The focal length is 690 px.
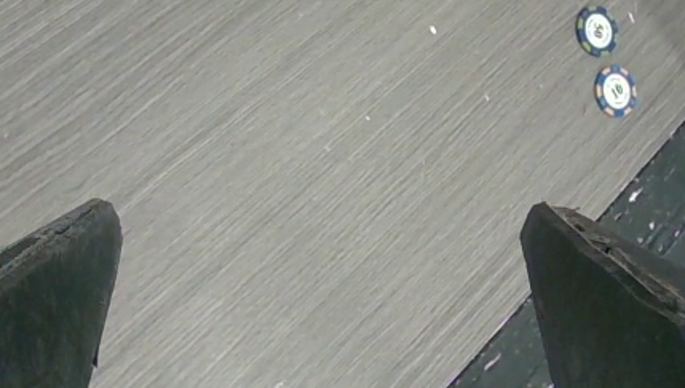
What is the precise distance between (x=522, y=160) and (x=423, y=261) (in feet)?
0.351

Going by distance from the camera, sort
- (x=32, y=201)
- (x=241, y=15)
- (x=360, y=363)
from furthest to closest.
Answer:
(x=360, y=363) → (x=241, y=15) → (x=32, y=201)

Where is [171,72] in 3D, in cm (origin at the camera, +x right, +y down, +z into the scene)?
(-10.0, -7.1, 39.8)

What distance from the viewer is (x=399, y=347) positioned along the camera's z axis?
17.90 inches

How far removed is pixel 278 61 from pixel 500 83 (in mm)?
166

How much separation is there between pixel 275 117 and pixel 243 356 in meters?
0.143

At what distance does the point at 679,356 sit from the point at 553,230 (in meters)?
0.047

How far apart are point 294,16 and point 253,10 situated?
0.027 meters

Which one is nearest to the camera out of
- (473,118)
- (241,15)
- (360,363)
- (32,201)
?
(32,201)

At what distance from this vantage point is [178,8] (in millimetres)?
399

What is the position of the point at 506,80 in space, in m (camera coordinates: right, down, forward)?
(0.118, -0.082, 0.491)

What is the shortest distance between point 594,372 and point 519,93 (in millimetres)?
404

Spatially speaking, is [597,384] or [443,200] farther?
[443,200]

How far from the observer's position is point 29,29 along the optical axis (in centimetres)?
36.8

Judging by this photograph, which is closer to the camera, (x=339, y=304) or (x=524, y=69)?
(x=339, y=304)

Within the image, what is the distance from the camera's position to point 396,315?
0.454 metres

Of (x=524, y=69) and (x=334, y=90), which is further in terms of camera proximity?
(x=524, y=69)

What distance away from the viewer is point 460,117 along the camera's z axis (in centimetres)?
47.6

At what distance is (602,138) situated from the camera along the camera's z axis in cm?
52.6

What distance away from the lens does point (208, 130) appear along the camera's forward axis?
406mm

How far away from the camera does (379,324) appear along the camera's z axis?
0.449 m

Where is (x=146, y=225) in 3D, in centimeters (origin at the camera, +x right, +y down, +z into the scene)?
(-11.1, 1.7, 39.2)

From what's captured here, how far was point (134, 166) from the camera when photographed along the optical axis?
1.278ft
